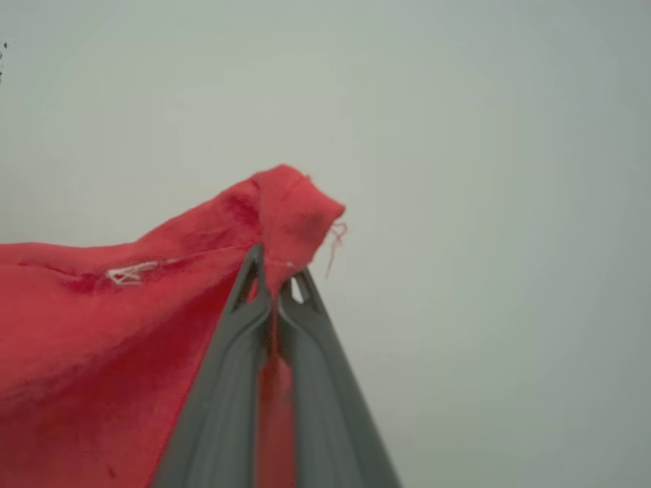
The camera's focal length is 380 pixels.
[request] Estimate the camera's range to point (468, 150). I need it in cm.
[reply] 39.7
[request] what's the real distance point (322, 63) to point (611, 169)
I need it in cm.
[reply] 29.7
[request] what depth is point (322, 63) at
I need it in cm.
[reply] 41.0
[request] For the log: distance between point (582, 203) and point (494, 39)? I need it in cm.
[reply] 18.0
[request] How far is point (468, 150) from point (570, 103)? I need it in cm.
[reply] 9.5
